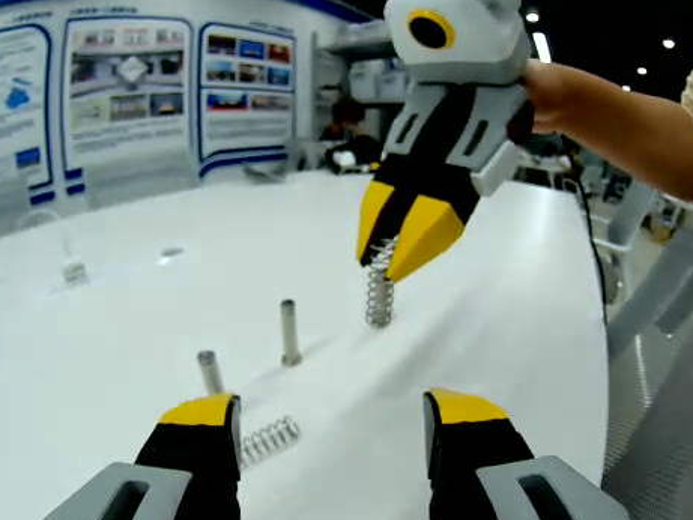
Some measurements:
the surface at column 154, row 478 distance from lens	0.050 metres
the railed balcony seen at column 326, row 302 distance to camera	not in frame
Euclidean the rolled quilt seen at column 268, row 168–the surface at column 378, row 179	not found
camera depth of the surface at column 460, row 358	0.265 metres
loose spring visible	yes
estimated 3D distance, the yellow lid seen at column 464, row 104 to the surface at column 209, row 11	not found
